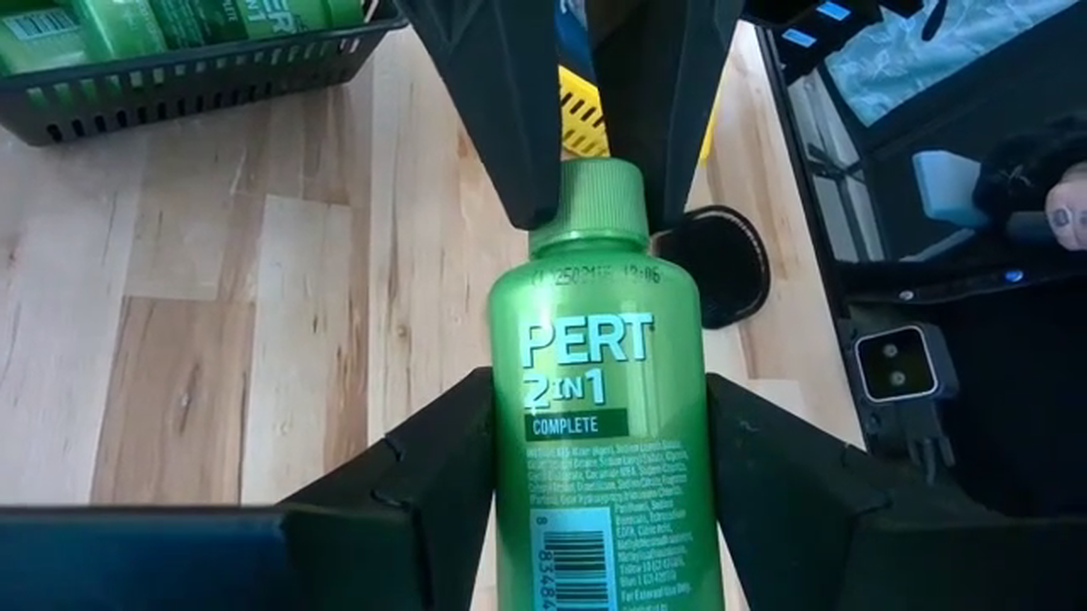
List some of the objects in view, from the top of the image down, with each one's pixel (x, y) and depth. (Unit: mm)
- light blue plastic bag: [887, 63], 1966 mm
- black plastic basket: [48, 107], 182 mm
- light blue foam block: [946, 180], 694 mm
- black round object: [727, 260], 348 mm

